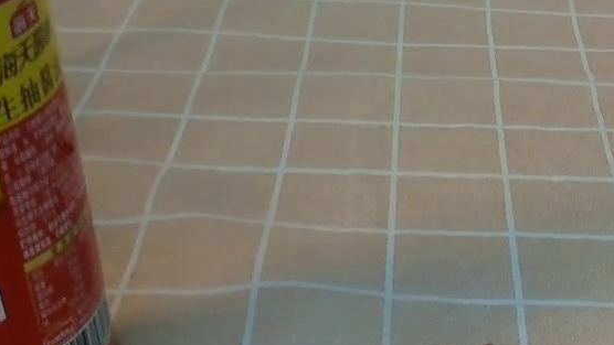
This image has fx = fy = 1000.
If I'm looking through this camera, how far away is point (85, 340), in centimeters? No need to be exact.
30
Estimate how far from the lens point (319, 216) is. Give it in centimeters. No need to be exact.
41
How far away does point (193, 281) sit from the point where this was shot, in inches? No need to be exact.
15
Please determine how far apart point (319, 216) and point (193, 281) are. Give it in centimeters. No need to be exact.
6
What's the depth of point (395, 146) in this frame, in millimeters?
454
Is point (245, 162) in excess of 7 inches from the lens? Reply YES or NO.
YES
